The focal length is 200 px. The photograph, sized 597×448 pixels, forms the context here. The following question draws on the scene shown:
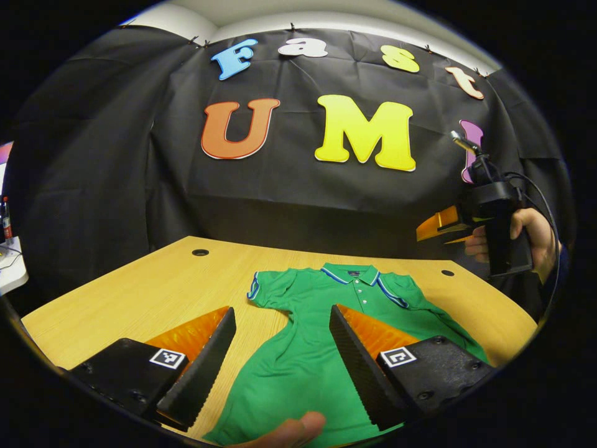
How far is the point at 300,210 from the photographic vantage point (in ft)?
2.095

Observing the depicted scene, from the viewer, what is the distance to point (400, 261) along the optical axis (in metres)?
0.608

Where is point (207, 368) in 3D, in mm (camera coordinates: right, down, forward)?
(-44, 81, 65)

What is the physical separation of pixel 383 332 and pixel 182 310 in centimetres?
31.2

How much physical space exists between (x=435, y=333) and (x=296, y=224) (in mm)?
530

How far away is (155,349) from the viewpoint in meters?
0.055

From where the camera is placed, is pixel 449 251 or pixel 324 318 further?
pixel 449 251

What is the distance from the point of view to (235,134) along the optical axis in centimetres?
62.0

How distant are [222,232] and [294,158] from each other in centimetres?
38.2

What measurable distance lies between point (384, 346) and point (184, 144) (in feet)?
2.757

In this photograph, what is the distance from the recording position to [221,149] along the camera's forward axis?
629 millimetres

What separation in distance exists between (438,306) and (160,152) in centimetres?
105.5

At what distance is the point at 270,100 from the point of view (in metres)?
0.596

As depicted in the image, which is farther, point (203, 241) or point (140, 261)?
point (203, 241)

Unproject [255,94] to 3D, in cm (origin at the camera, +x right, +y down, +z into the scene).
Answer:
(-15.4, -56.3, 59.7)

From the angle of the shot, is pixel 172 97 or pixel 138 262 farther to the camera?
pixel 172 97

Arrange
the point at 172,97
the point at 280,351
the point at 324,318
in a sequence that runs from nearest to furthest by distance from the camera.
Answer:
the point at 280,351
the point at 324,318
the point at 172,97

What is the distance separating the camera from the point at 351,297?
0.366 m

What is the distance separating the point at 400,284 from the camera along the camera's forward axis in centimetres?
41.0

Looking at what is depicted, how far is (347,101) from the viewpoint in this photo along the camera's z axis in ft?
1.859

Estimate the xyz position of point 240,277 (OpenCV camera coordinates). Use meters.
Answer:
(-0.130, 0.135, 0.418)

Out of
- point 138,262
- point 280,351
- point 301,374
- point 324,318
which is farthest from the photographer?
point 138,262

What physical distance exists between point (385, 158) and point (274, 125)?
15.57 inches
